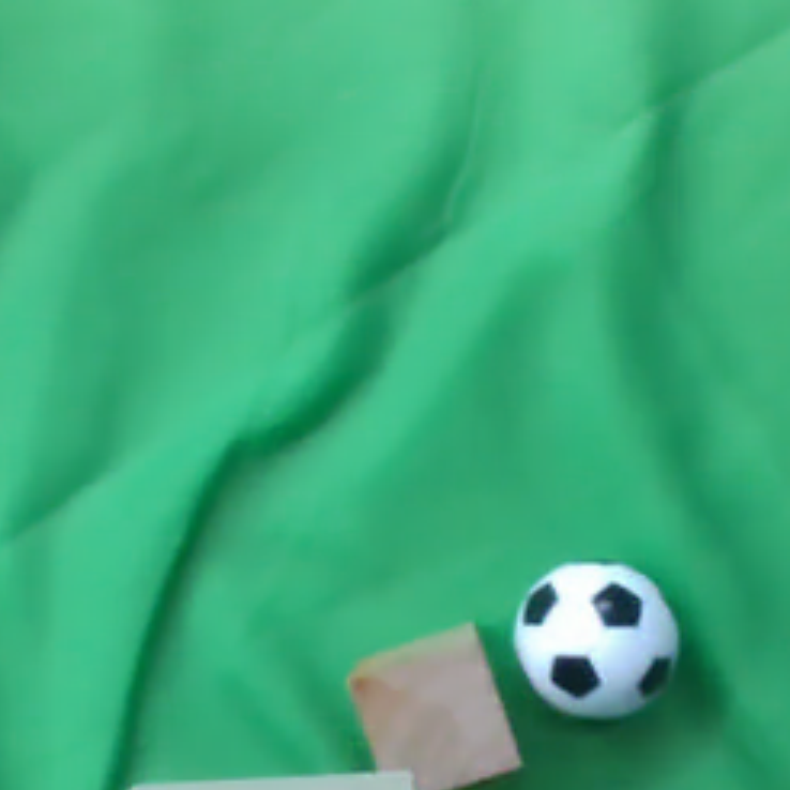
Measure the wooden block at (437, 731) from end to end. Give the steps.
Real size ≈ 3.5 cm
Edges: (408, 647), (457, 789)
Size in the image = √((457 - 408)² + (789 - 647)²) = 150 px
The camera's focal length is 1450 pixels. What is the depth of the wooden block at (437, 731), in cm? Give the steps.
Distance from the camera = focal length × real size / size in the image = 1450 × 3.5 / 150 = 33.8 cm
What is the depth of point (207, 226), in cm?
35.2
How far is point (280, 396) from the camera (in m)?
0.347
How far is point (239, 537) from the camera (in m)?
0.348
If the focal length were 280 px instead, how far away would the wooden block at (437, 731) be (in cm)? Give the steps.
Distance from the camera = focal length × real size / size in the image = 280 × 3.5 / 150 = 6.5 cm
